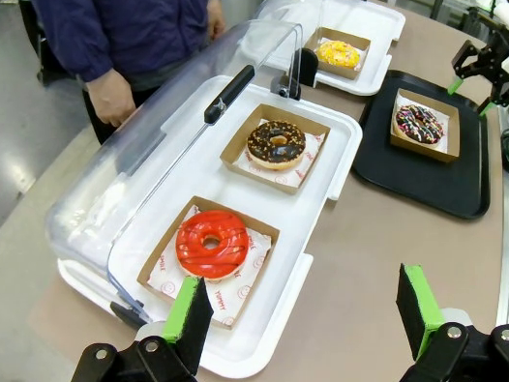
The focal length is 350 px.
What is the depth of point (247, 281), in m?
0.428
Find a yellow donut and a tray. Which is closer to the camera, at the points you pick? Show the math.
Yellow donut: pixel (334, 52), depth ~ 71.2 cm
Tray: pixel (454, 188), depth ~ 56.2 cm
Depths: 56.2 < 71.2
Closer to the camera: tray
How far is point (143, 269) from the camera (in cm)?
40.4
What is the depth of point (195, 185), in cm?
51.2
